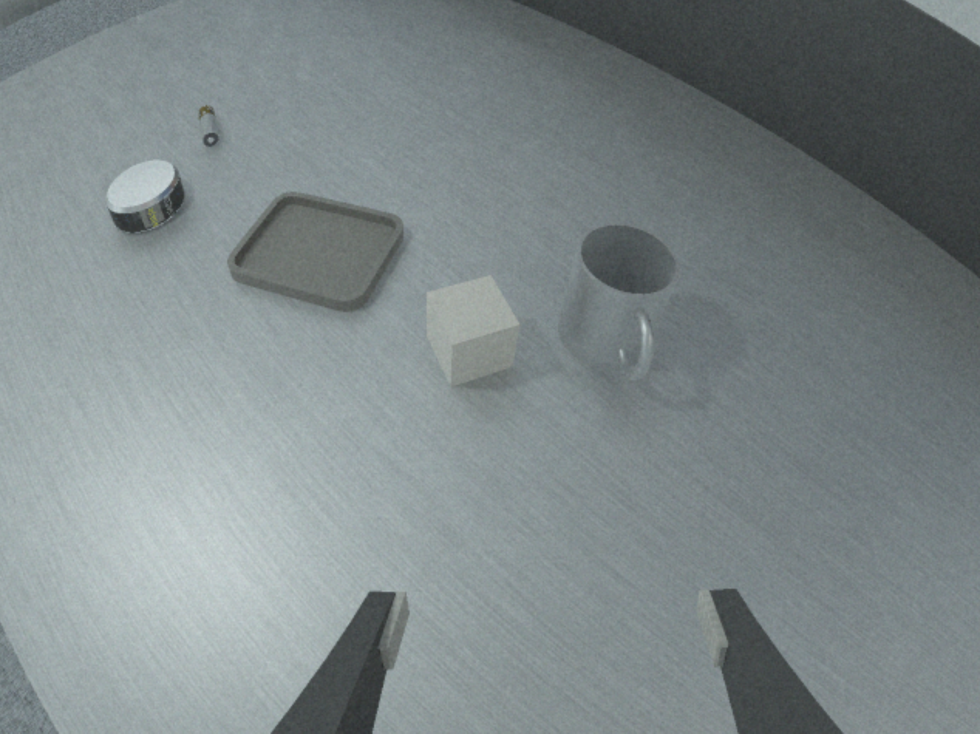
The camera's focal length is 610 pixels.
Prompt: Left or right of the claw is the block at x=472, y=329?
Response: Left

Prompt: How far past the fingertips, in the pointing direction, is the block at x=472, y=329?
Response: Roughly 31.5 cm

Prompt: tool tip to the spot at pixel x=755, y=572, distance please
Response: Roughly 33.3 cm

Prompt: The spot at pixel x=702, y=410: still ahead of the fingertips after they advance 49 cm in the direction they face? Write 1 for yes and 0 for no.
Response: 0

Prompt: Give the lateral move that would center the gripper on the spot at pixel x=619, y=343.
Response: Right: 5.2 cm

